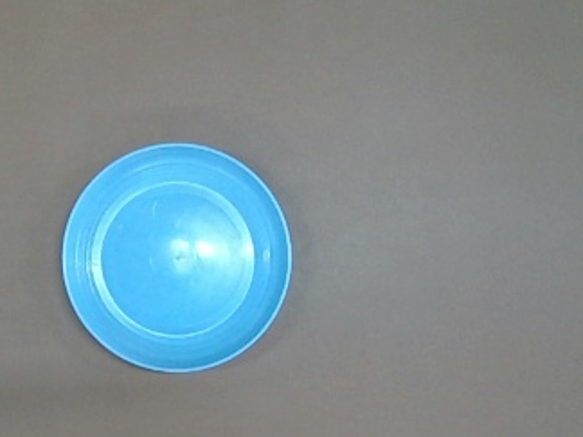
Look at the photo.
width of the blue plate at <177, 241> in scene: 19.7 cm.
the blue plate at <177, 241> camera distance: 62.1 cm.
